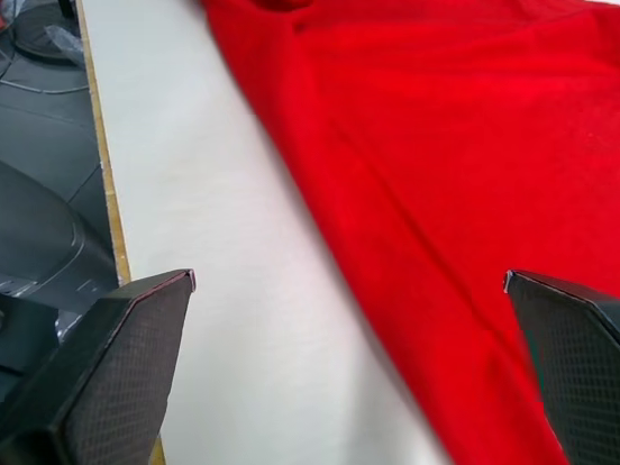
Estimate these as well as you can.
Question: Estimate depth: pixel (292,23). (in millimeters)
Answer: Roughly 288 millimeters.

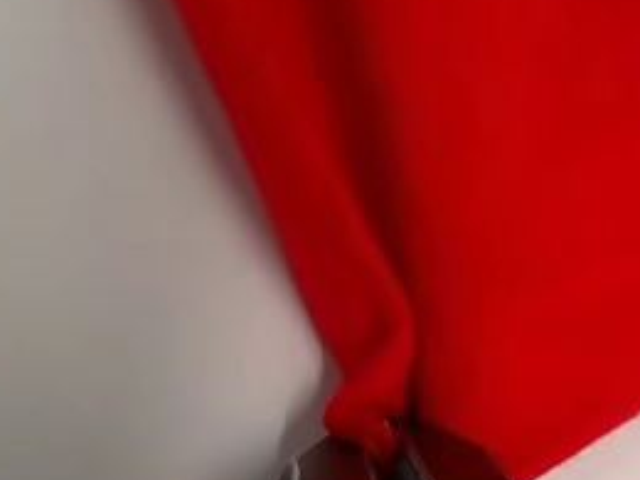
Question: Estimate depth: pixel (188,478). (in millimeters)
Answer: Roughly 93 millimeters.

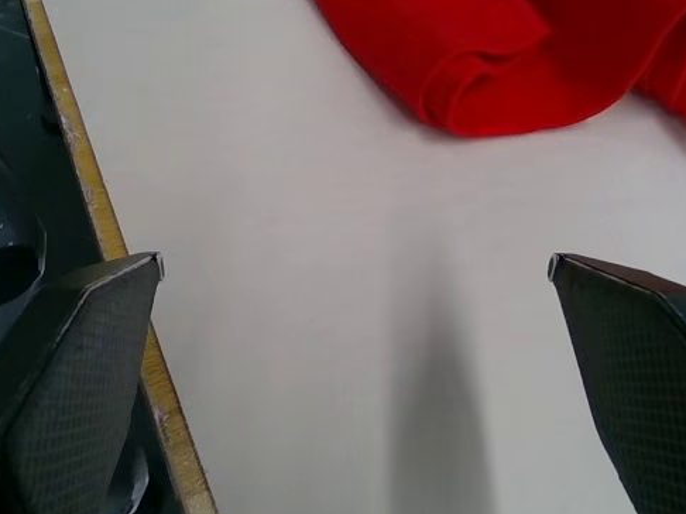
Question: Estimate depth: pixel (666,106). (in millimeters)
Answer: Roughly 190 millimeters.

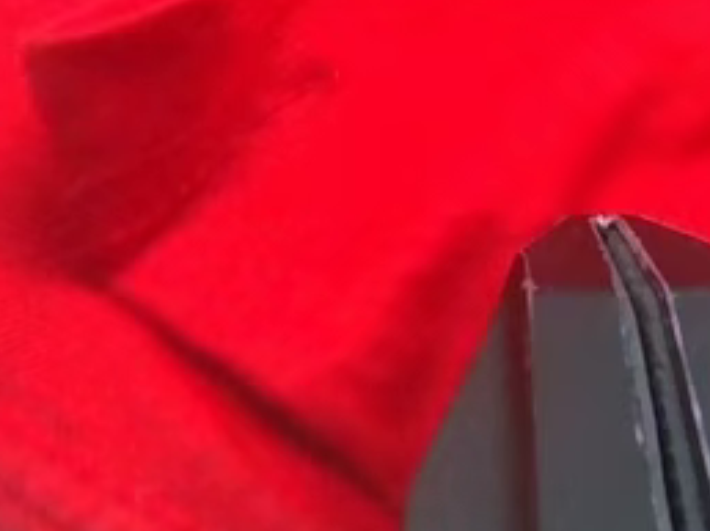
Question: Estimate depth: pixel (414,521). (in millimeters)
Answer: Roughly 65 millimeters.

